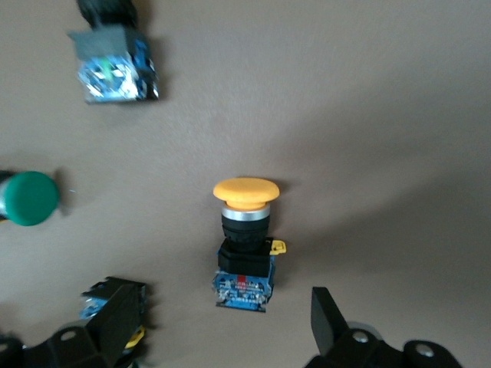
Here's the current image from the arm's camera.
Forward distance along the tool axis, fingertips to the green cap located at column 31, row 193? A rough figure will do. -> roughly 2 in
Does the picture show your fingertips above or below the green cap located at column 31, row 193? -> below
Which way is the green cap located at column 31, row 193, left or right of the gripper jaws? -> left
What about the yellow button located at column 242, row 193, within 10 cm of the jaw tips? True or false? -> true
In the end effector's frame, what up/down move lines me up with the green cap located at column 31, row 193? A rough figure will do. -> 2 in up
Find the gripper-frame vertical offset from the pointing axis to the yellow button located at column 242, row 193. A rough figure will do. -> 2 in up
